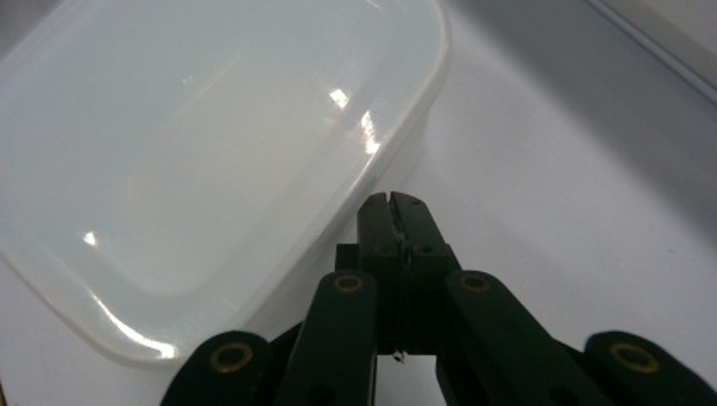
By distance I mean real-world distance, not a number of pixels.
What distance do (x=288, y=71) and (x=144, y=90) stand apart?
7.3 centimetres

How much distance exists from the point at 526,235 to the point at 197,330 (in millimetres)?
130

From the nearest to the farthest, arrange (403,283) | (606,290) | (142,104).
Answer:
(403,283), (606,290), (142,104)

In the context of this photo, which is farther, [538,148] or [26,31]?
[26,31]

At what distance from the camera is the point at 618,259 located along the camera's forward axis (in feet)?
0.45

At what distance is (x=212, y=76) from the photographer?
17.7cm

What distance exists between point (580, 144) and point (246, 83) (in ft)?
0.49

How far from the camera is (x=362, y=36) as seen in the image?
0.17 meters

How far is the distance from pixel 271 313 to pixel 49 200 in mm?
119

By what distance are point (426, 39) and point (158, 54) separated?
0.13m

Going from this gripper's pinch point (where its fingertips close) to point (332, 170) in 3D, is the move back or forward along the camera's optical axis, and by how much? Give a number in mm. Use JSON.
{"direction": "forward", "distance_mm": 46}

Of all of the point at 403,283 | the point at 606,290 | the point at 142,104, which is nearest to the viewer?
the point at 403,283

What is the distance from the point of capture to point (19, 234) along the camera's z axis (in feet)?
0.52

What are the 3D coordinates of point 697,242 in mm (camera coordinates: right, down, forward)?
(126, 15, 135)

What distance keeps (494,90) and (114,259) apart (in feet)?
0.59

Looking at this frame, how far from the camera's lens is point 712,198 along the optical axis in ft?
0.46

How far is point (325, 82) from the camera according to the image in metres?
0.17

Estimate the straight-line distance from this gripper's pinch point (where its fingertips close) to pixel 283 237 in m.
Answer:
0.06

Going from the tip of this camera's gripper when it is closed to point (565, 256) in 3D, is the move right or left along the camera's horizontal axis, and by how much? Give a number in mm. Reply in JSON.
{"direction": "right", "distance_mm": 70}

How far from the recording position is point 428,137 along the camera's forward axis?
0.520 ft

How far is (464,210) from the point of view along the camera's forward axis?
0.15 metres

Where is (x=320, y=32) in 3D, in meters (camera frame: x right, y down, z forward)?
(-0.018, -0.081, 0.176)

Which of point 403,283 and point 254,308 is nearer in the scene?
point 403,283

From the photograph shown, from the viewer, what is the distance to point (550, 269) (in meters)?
0.14

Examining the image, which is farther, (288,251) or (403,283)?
(288,251)

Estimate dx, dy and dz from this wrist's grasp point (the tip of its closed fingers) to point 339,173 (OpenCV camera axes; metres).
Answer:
(-0.017, -0.019, 0.045)

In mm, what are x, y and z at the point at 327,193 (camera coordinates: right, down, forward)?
(-13, -4, 154)
